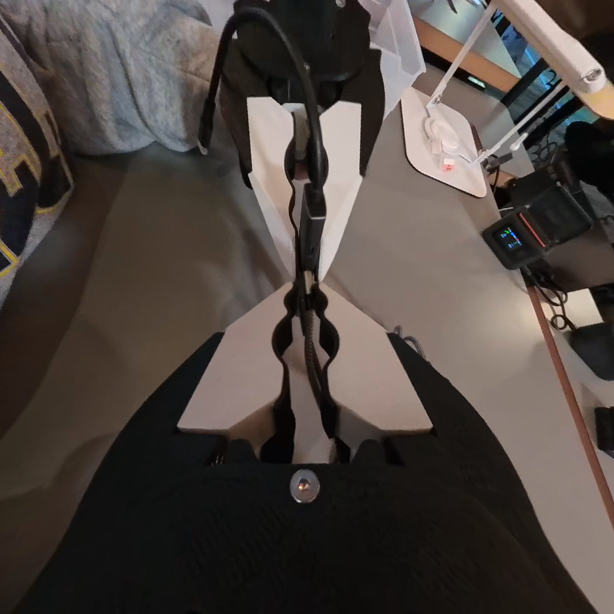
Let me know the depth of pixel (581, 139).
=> 173.7 cm, roughly.
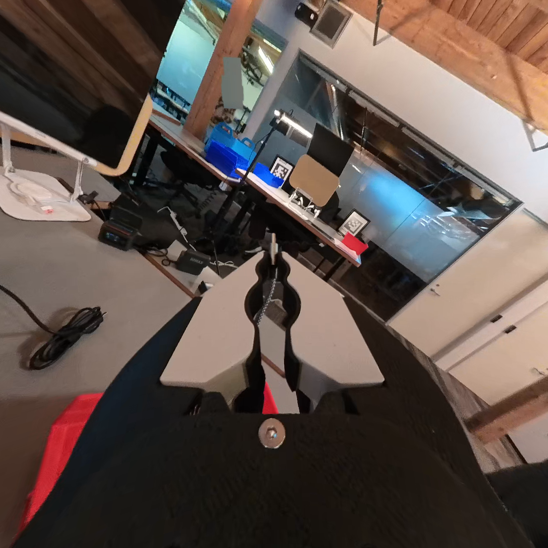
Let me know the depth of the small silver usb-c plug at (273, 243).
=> 13.8 cm, roughly.
